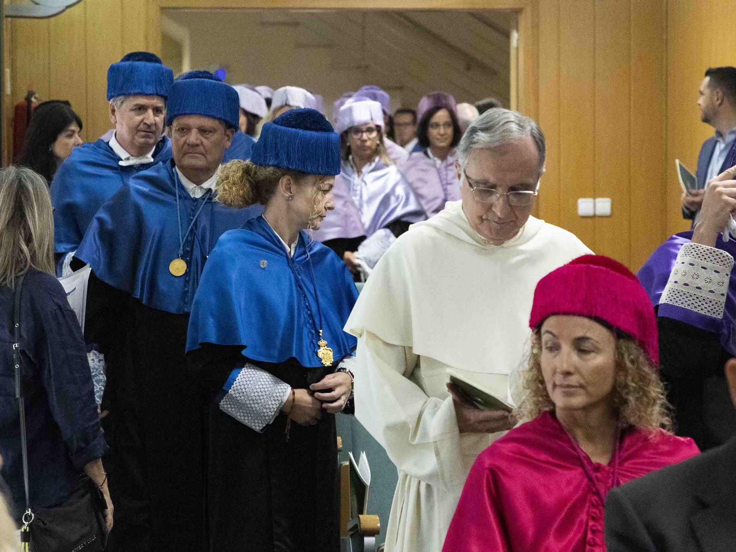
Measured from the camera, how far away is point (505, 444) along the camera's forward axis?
216 cm

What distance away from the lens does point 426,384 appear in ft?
8.51

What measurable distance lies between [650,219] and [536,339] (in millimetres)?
5748

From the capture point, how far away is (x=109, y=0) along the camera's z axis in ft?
23.8

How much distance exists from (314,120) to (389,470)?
1.38 meters

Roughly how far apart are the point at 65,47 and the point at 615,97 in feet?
12.4

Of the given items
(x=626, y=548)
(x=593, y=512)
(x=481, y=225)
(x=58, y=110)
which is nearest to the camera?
(x=626, y=548)

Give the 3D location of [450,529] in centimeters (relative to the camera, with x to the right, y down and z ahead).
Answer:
(16, 49, 212)

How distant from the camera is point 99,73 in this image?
723 centimetres

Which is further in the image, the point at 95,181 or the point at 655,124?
the point at 655,124

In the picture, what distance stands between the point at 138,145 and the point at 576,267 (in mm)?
2438

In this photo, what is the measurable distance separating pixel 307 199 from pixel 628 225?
5.03 m

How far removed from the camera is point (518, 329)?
104 inches

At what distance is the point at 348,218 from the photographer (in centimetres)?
617

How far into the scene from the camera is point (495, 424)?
2.41m

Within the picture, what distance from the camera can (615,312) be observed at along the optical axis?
2165 millimetres

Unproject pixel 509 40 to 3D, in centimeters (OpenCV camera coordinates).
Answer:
(160, -268, 1240)

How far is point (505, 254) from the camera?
2677 mm

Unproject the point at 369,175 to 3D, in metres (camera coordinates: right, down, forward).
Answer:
(0.01, -0.59, 6.43)

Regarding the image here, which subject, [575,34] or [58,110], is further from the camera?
[575,34]

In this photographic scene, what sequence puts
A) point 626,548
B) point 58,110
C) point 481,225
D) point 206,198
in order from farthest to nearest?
point 58,110, point 206,198, point 481,225, point 626,548

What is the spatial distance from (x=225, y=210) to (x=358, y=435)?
996 mm

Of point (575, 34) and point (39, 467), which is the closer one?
point (39, 467)
